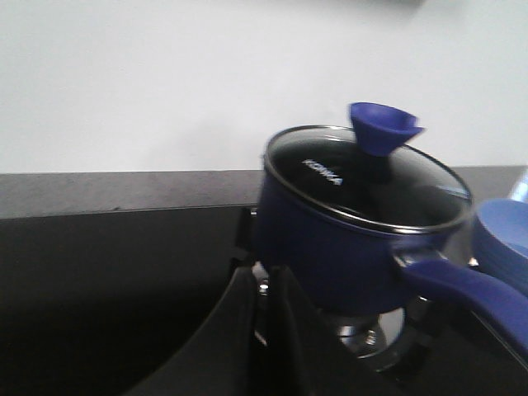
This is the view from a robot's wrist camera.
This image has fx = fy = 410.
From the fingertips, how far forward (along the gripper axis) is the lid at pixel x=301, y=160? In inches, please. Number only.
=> 7.9
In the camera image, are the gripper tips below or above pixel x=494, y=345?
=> above
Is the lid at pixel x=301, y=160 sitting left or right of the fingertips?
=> right
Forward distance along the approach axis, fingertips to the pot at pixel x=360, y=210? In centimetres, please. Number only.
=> 14.2
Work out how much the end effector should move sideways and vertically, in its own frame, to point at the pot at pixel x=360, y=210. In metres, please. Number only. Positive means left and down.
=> (-0.064, 0.038)
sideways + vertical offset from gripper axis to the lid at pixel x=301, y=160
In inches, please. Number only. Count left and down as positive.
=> (-1.2, 0.9)
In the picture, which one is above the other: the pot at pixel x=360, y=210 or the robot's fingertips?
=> the pot at pixel x=360, y=210
